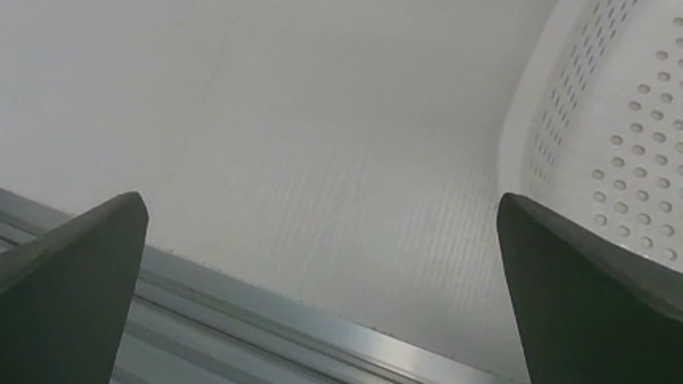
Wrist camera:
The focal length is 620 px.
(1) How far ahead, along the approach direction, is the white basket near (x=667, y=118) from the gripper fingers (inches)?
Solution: Approximately 5.3 inches.
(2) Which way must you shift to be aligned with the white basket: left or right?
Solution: Right.
